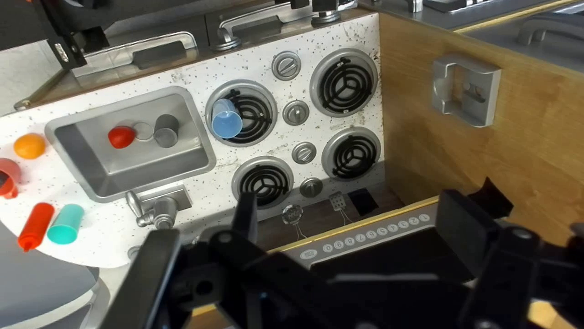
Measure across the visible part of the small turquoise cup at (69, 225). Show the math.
Actual size: about 4.4 cm
Edge pixels: (56, 217), (77, 231)
Apparent size = sqrt((77 - 56)^2 + (231 - 217)^2) = 25 px
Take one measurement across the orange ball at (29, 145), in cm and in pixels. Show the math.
Actual size: about 4.1 cm
Edge pixels: (29, 133), (29, 159)
Apparent size = 159 - 133 = 26 px
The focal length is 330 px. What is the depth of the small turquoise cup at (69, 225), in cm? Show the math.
Depth = focal length * actual size / apparent size = 330 * 4.4 / 25 = 58.1 cm
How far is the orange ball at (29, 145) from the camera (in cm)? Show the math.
Depth = focal length * actual size / apparent size = 330 * 4.1 / 26 = 52.0 cm
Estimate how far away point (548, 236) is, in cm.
35.8
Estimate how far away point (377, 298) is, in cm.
8.8
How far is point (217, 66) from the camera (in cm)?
56.4
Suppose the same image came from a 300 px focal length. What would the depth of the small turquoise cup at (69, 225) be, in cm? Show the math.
Depth = focal length * actual size / apparent size = 300 * 4.4 / 25 = 52.8 cm
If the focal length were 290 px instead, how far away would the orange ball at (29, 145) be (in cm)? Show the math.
Depth = focal length * actual size / apparent size = 290 * 4.1 / 26 = 45.7 cm
